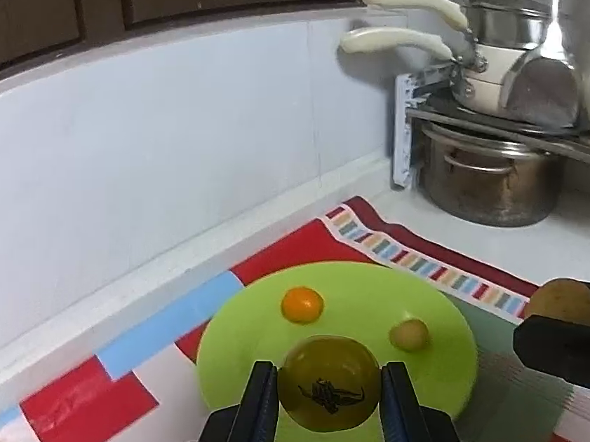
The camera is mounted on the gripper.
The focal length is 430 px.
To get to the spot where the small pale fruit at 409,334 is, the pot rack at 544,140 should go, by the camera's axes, 17 centimetres to the left, 19 centimetres down and 8 centimetres back.
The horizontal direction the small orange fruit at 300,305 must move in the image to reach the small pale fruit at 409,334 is right.
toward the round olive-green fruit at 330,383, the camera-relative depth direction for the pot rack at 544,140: closer
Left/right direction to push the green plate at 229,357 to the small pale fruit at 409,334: right.
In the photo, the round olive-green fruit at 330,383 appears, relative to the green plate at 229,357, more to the right.
